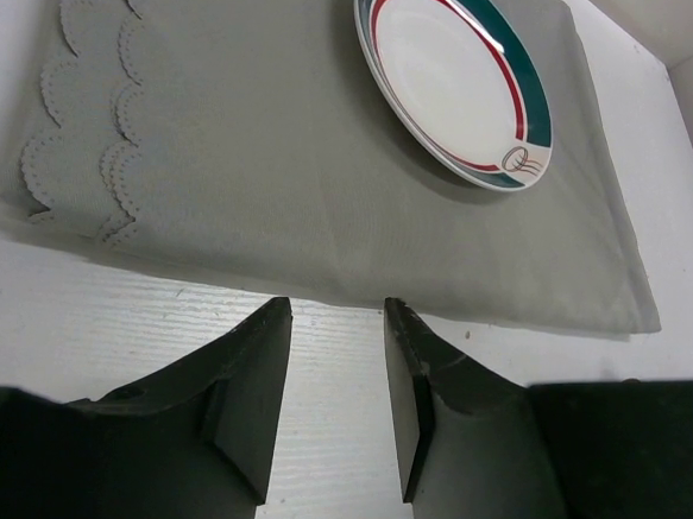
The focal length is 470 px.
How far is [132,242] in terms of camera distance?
7.20 inches

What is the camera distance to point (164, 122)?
0.208 m

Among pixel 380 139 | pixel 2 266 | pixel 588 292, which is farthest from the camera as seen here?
pixel 588 292

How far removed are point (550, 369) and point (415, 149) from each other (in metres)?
0.188

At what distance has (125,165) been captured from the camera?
187mm

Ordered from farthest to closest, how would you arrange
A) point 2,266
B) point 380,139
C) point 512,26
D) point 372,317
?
point 512,26
point 380,139
point 372,317
point 2,266

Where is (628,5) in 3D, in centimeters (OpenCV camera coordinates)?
(41.2, -37.2, 65.7)

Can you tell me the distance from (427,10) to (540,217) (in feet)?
0.608

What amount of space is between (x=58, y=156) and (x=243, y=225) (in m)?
0.075

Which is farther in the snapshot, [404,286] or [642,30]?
[642,30]

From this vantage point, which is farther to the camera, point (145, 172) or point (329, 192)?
point (329, 192)

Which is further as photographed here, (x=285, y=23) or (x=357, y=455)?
(x=285, y=23)

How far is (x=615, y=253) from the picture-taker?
40.2cm

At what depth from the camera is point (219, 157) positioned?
8.65 inches

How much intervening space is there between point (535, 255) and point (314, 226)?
0.631 feet

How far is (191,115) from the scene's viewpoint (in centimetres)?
21.8

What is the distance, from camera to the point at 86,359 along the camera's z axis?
0.584ft

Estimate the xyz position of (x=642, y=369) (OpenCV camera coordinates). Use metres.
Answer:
(0.267, 0.100, 0.407)

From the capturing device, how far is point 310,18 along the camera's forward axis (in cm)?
28.8

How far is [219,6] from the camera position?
249mm

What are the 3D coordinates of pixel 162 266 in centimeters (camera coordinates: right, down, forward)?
(-8.0, 0.3, 20.4)

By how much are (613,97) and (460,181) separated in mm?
388

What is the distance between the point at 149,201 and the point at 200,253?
0.029 metres
